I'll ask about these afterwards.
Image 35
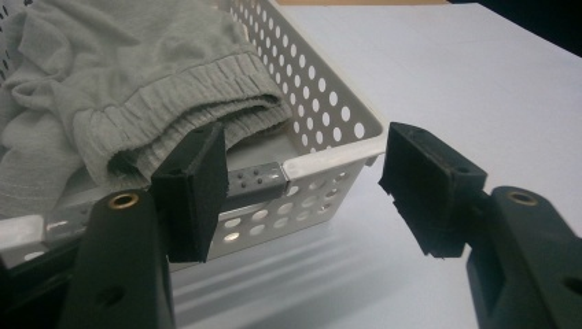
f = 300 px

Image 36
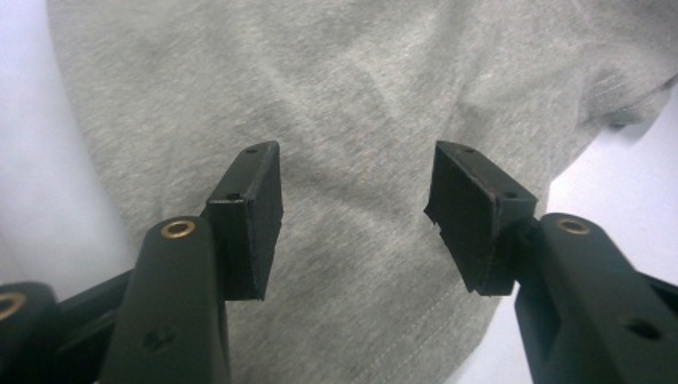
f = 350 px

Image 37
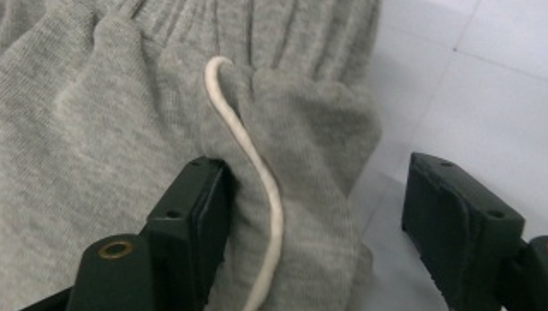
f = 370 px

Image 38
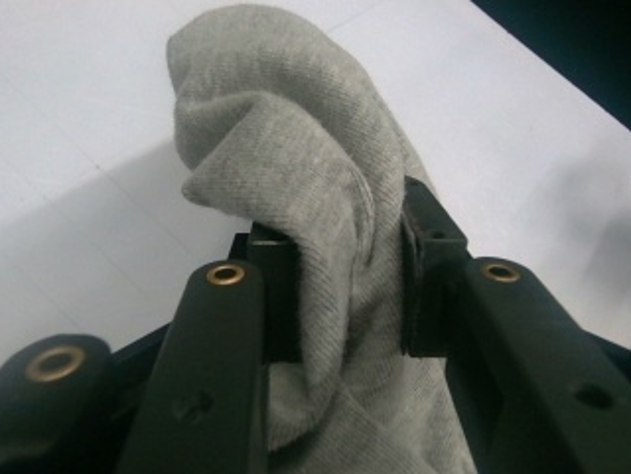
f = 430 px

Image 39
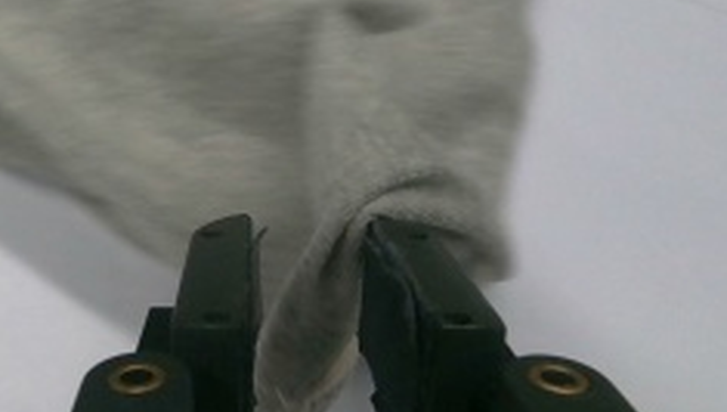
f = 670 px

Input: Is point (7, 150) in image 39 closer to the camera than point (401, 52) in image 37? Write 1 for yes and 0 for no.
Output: 0
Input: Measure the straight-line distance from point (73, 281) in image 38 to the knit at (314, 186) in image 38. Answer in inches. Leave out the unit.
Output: 6.3
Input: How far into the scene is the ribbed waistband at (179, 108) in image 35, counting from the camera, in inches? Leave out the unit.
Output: 6.7
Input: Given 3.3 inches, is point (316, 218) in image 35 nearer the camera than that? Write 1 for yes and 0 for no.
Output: 0
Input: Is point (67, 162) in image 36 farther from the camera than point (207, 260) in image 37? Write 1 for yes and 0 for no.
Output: 1
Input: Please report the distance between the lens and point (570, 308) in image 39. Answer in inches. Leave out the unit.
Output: 7.4
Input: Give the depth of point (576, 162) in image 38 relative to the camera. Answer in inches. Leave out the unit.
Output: 14.7
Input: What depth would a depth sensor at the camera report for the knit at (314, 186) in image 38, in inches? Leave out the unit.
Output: 3.5
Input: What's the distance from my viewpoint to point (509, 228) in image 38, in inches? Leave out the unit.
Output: 12.1
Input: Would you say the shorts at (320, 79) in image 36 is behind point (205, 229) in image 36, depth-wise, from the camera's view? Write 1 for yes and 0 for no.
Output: 1
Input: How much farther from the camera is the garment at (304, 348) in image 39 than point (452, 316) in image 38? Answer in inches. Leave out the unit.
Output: 2.0
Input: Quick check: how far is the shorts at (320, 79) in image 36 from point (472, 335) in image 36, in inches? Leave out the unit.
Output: 5.0
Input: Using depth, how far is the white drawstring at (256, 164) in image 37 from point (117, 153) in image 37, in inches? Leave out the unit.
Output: 1.7
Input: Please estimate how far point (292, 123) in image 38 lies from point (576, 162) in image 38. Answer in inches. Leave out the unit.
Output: 14.5
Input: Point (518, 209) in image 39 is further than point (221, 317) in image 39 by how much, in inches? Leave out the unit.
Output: 5.0
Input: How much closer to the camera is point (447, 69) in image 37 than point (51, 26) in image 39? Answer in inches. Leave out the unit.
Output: 2.9
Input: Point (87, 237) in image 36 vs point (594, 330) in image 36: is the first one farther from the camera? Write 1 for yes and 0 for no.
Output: 1
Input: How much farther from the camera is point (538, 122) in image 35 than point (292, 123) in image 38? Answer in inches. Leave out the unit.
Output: 10.3
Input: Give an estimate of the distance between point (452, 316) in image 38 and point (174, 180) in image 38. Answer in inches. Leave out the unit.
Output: 7.6
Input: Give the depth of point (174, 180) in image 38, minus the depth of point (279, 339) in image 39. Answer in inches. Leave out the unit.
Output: 4.1
